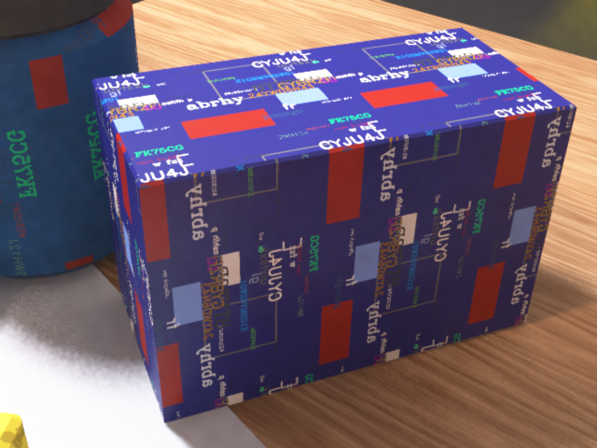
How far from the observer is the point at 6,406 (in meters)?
0.239

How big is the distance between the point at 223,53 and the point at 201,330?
0.264 m

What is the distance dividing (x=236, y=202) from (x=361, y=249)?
0.141 feet

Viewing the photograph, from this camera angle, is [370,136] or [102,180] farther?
[102,180]

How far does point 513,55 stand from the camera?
45.8 centimetres

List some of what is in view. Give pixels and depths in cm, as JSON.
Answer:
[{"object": "box", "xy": [325, 208], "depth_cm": 21.2}]

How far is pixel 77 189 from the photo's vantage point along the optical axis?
26.8cm

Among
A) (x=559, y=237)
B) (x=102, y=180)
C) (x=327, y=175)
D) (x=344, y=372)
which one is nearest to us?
(x=327, y=175)

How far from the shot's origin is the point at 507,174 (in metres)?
0.231

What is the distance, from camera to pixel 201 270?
20.8 cm

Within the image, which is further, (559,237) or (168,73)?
(559,237)

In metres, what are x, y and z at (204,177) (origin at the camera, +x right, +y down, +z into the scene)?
(-0.022, -0.011, 0.193)

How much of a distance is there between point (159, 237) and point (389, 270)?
0.071 metres

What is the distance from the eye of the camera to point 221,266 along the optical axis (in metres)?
0.210

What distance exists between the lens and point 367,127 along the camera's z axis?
0.213 metres

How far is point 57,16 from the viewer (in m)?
0.239

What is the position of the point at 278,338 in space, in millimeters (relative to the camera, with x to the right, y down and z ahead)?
(-6, 33, 232)

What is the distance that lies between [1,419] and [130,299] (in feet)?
0.216
